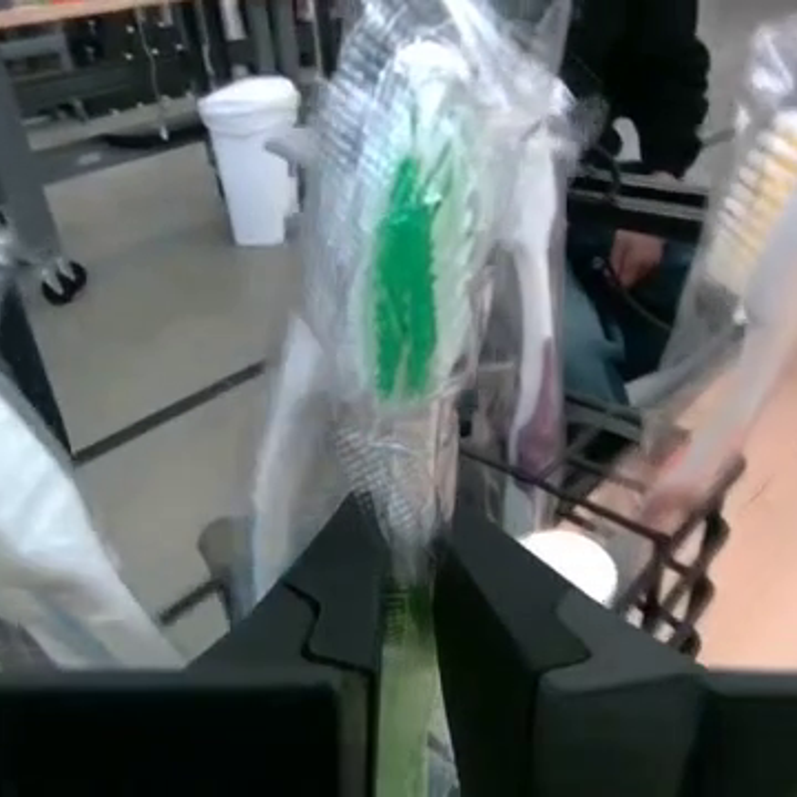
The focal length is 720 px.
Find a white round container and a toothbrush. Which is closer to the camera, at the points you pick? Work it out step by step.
White round container: at (251, 109), depth ≈ 271.2 cm
Toothbrush: at (795, 209), depth ≈ 10.0 cm
Comparison: 10.0 < 271.2
Closer: toothbrush
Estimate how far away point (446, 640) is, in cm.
8.8
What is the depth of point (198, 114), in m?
2.965
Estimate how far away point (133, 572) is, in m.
1.484
